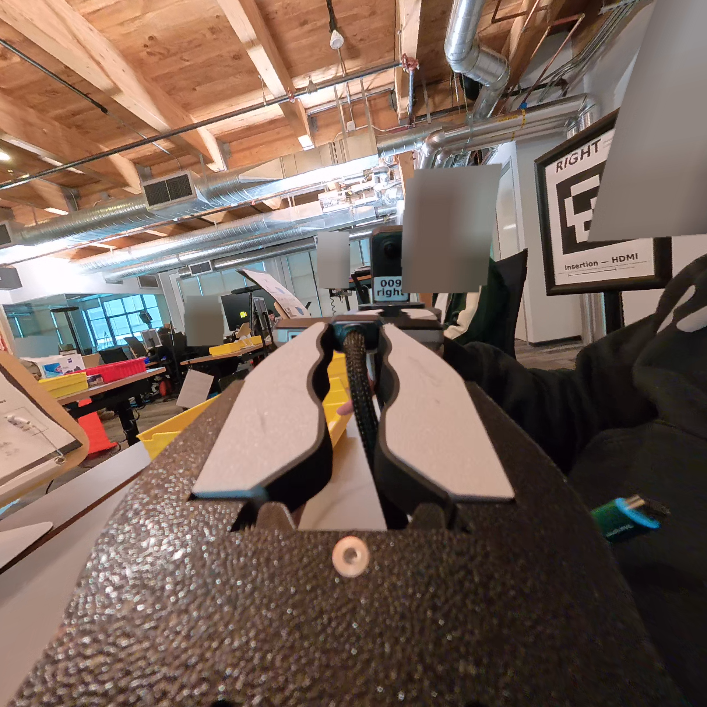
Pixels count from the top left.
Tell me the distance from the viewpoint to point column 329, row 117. approximately 382.0 centimetres
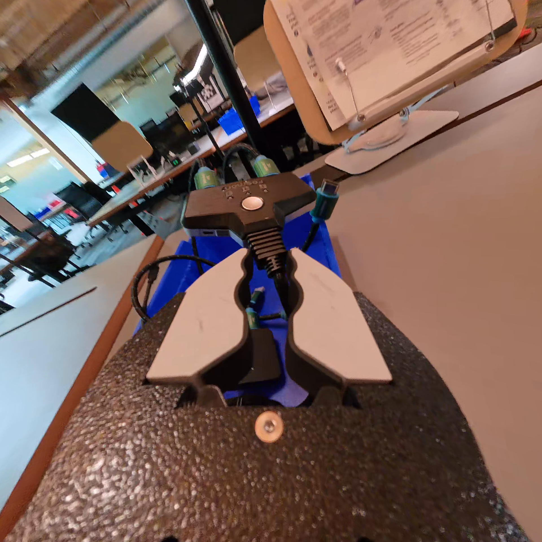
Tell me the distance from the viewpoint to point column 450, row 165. approximately 34.8 centimetres
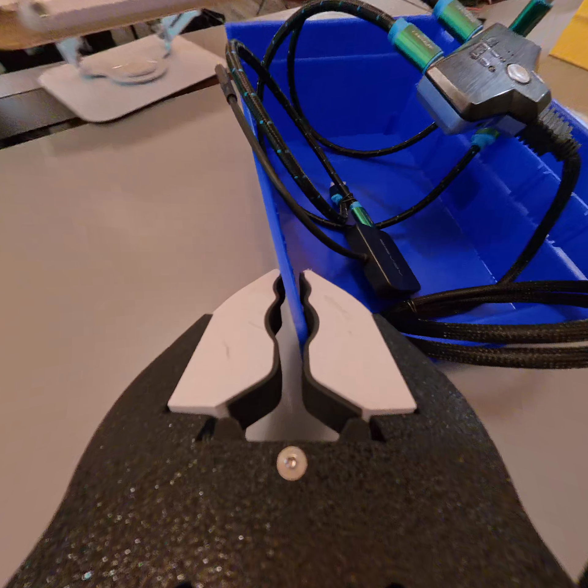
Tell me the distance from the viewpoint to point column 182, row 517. approximately 4.2 centimetres
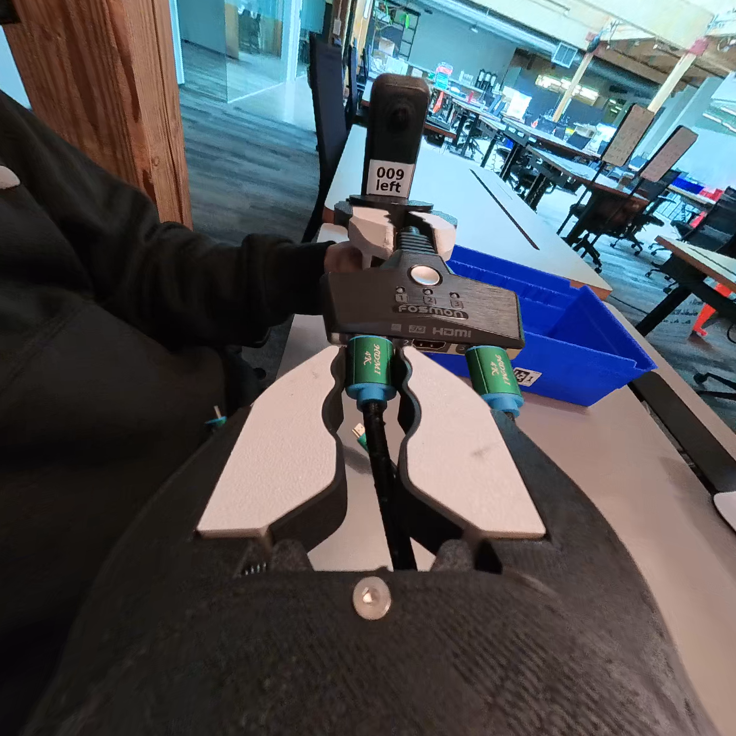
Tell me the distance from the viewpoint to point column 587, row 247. approximately 349.6 centimetres
